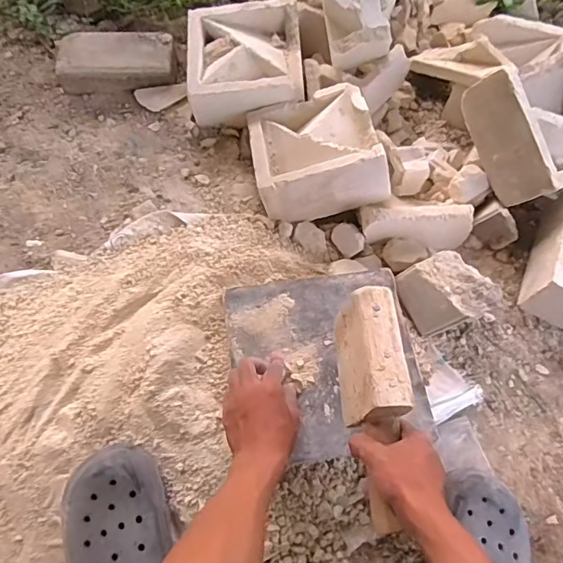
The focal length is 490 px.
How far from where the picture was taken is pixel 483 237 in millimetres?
810

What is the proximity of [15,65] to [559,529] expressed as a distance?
3.896 feet

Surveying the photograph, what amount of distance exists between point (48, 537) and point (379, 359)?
1.441ft

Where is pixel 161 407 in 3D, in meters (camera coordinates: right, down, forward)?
(-0.149, 0.156, 0.608)

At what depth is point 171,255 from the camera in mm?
708

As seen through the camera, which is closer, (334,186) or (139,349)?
(139,349)

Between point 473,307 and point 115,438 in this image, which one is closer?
point 115,438

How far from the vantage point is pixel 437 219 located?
2.454 ft

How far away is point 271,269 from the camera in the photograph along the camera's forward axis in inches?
28.79

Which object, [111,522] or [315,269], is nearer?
[111,522]

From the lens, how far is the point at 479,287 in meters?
0.682

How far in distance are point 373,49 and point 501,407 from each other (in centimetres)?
60.2

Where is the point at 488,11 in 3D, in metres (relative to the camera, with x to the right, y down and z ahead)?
(0.420, -0.548, 0.991)

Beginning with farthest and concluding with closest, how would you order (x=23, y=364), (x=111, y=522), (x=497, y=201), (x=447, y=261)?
(x=497, y=201) > (x=447, y=261) > (x=23, y=364) > (x=111, y=522)

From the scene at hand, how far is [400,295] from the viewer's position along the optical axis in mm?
745

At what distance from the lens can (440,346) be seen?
0.741 meters

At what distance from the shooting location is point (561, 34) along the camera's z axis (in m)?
0.888

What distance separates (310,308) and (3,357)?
1.390ft

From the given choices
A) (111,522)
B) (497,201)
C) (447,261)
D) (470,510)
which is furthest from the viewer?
(497,201)

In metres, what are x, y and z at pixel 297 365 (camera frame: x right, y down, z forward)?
(0.021, 0.110, 0.640)

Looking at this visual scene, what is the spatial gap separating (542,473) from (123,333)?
596 millimetres

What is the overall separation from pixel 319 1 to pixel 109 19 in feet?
1.390

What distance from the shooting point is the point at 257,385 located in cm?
55.4
